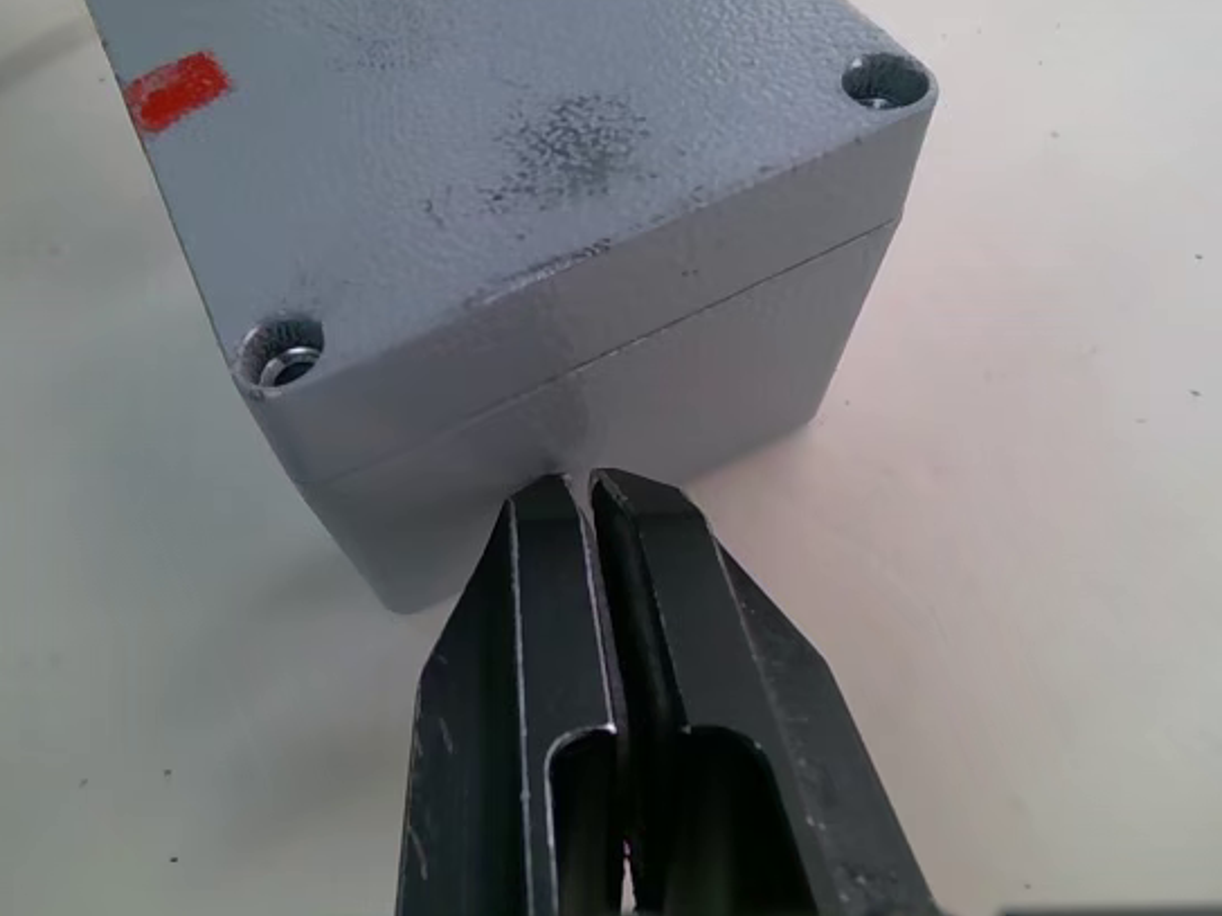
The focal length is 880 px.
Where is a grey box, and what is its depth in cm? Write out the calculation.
Location: (559, 185)
Edges: (205, 300), (883, 36)
Apparent size = sqrt((883 - 205)**2 + (300 - 36)**2) = 728 px
Real size ~ 6.6 cm
Distance from the camera = focal length * real size / apparent size = 880 * 6.6 / 728 = 8.0 cm
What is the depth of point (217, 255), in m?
0.078
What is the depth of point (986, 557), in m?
0.111
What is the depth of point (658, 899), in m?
0.067
